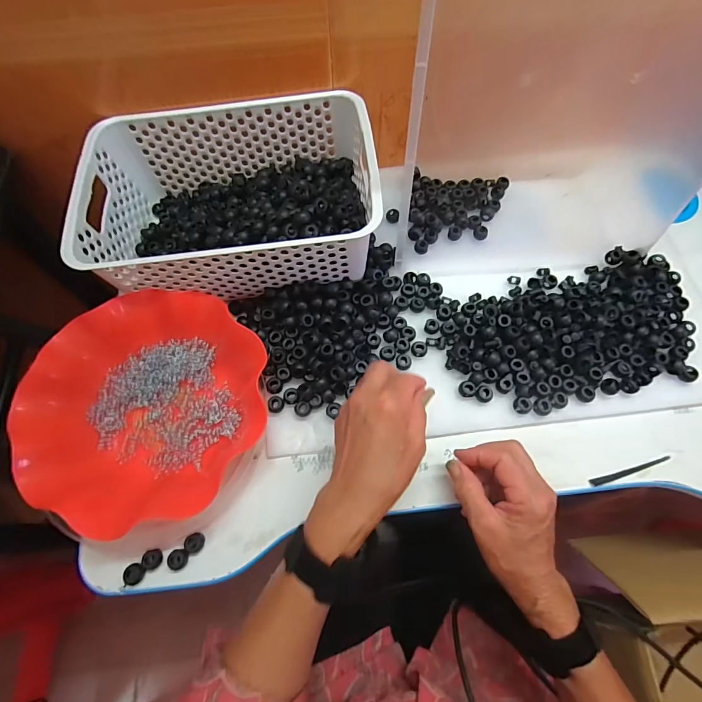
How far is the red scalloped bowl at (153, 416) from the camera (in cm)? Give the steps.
Edges: (6, 421), (267, 421)
Actual size across the line of sight ≈ 26.2 cm
Size in the image = 267 − 6 = 261 px
Focal length ≈ 390 px
Distance = focal length × actual size ÷ size in the image = 390 × 26.2 ÷ 261 = 39.1 cm
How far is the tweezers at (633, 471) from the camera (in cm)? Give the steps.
Edges: (589, 484), (669, 459)
Actual size across the line of sight ≈ 8.5 cm
Size in the image = √((669 − 589)² + (484 − 459)²) = 84 px
Distance = focal length × actual size ÷ size in the image = 390 × 8.5 ÷ 84 = 39.5 cm
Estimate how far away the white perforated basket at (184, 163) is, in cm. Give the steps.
Edges: (64, 222), (380, 182)
Actual size across the line of sight ≈ 35.9 cm
Size in the image = √((380 − 64)² + (222 − 182)²) = 319 px
Distance = focal length × actual size ÷ size in the image = 390 × 35.9 ÷ 319 = 43.9 cm
